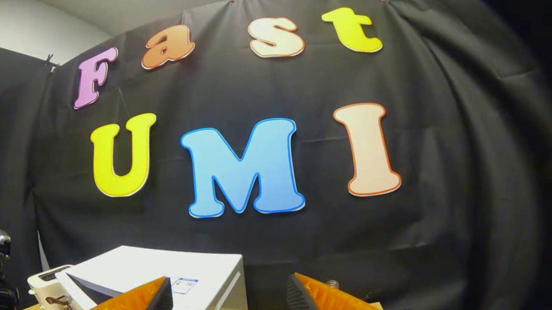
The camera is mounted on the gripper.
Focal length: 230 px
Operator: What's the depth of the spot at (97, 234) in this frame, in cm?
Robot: 59.8 centimetres
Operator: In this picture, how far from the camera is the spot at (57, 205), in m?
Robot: 0.597 metres
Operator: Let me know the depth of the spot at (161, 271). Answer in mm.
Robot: 383 millimetres
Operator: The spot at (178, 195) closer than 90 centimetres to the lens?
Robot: Yes
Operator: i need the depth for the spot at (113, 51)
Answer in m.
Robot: 0.717 metres
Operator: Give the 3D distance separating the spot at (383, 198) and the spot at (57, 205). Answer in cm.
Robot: 122.5 centimetres
